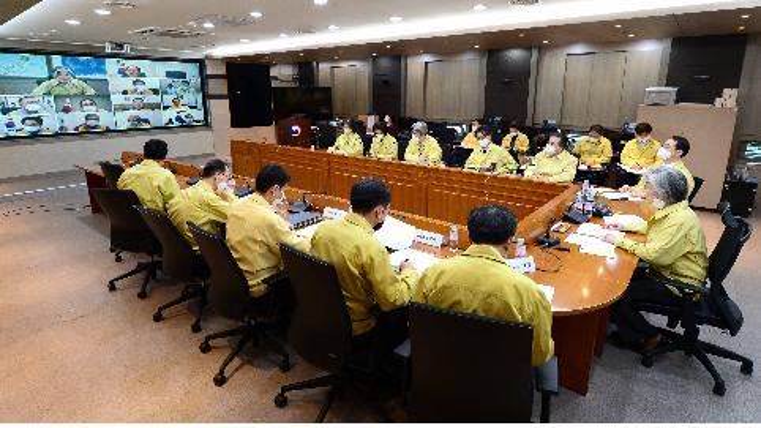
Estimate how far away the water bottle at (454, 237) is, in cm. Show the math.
Edges: (454, 224), (454, 251)
Actual size parallel to the image plane ≈ 16.7 cm
Size in the image = 251 − 224 = 27 px
Focal length ≈ 440 px
Distance = focal length × actual size ÷ size in the image = 440 × 16.7 ÷ 27 = 272.1 cm
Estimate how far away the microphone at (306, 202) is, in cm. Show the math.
Edges: (288, 207), (325, 206)
Actual size parallel to the image plane ≈ 30.9 cm
Size in the image = √((325 − 288)² + (207 − 206)²) = 37 px
Distance = focal length × actual size ÷ size in the image = 440 × 30.9 ÷ 37 = 367.5 cm
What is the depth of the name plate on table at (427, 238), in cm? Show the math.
Edges: (414, 234), (443, 242)
Actual size parallel to the image plane ≈ 19.3 cm
Size in the image = √((443 − 414)² + (242 − 234)²) = 30 px
Distance = focal length × actual size ÷ size in the image = 440 × 19.3 ÷ 30 = 283.1 cm
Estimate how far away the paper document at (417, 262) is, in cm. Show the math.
Edges: (389, 255), (438, 259)
Actual size parallel to the image plane ≈ 28.5 cm
Size in the image = √((438 − 389)² + (259 − 255)²) = 49 px
Distance = focal length × actual size ÷ size in the image = 440 × 28.5 ÷ 49 = 255.9 cm
